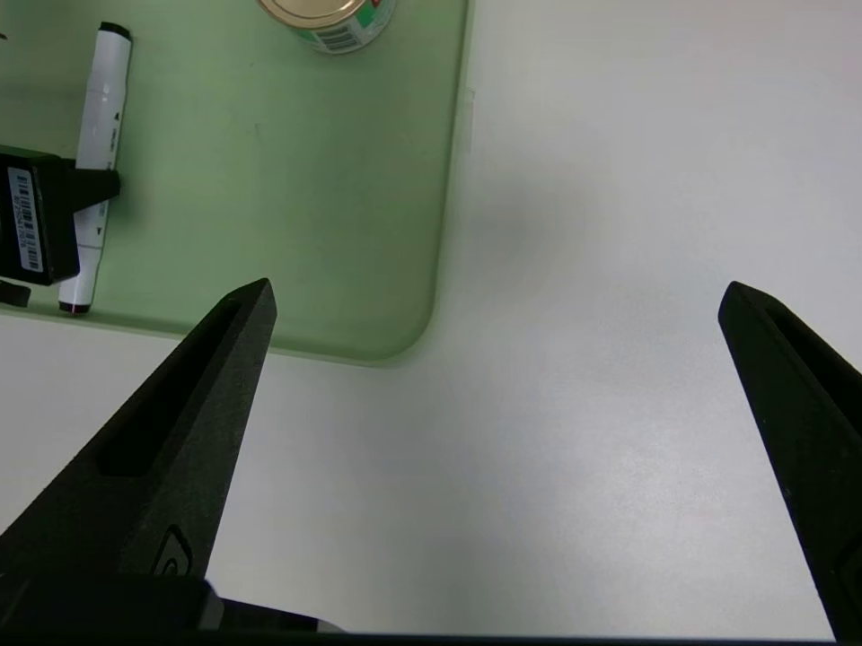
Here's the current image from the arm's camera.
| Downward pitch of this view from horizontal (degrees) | 80° |
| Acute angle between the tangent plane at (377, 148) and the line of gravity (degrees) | 90° |
